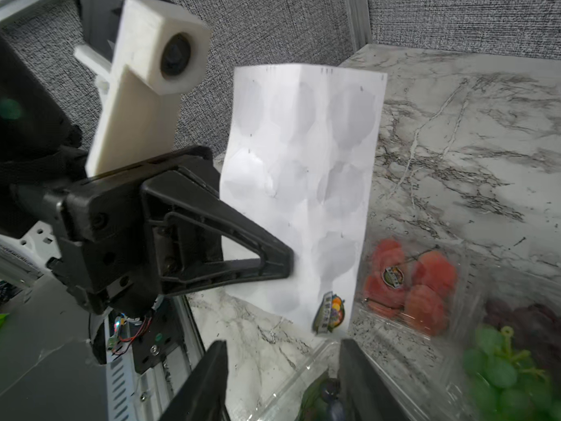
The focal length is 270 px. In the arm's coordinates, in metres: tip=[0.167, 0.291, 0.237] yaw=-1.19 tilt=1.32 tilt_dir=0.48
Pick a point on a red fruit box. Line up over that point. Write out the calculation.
Red fruit box: pixel (410, 282)
Going straight down, the gripper lands: below the picture
Gap right in the picture ≈ 0.070 m
Gap up in the picture ≈ 0.130 m
Picture right, in the arm's axes = (cos(yaw), sin(yaw)) = (cos(-1.19), sin(-1.19)) = (0.372, -0.928)
Picture up, in the arm's axes = (-sin(yaw), cos(yaw)) = (0.928, 0.372)
Move = gap right · picture right + gap up · picture up = 0.070 · (0.372, -0.928) + 0.130 · (0.928, 0.372) = (0.147, -0.017) m
Goal = tip + move = (0.167, 0.291) + (0.147, -0.017) = (0.314, 0.274) m
Length of the move = √(0.147² + (-0.017)²) = 0.148 m
Lined up before the move (within 0.02 m)? 0.148 ≥ 0.02, so no
